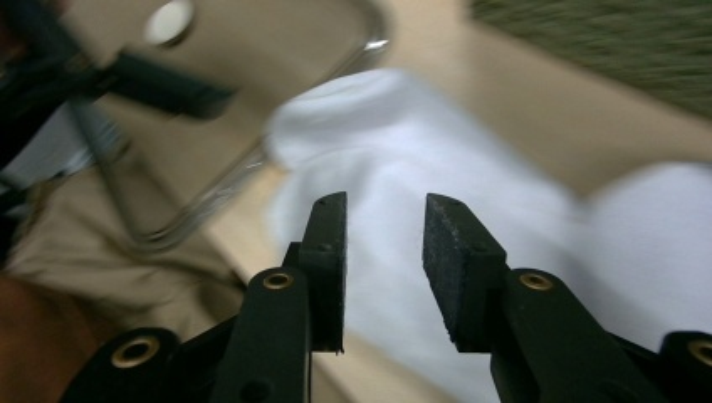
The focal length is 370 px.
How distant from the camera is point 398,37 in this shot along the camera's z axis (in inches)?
7.87

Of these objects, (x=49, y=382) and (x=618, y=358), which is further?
(x=49, y=382)

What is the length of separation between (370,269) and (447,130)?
76 mm

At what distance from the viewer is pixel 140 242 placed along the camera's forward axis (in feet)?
0.705

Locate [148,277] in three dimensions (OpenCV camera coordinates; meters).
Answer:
(-0.139, 0.051, 0.245)

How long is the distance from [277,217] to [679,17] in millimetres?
177

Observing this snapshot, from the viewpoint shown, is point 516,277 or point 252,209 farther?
point 252,209

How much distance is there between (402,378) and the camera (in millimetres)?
155

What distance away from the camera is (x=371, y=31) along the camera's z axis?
0.678 ft

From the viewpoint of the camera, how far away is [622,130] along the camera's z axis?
152 mm

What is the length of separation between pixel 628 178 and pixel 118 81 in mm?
213

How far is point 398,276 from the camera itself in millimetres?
167

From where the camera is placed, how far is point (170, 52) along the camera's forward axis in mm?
258

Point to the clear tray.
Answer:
(252, 160)

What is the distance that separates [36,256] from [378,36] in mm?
286

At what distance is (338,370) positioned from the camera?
0.165 meters

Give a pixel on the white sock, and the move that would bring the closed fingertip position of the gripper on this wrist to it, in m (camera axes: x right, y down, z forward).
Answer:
(395, 151), offset (0.011, -0.033, 0.069)

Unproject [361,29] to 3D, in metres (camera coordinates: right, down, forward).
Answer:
(0.004, -0.100, 0.209)

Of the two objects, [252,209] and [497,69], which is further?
[252,209]
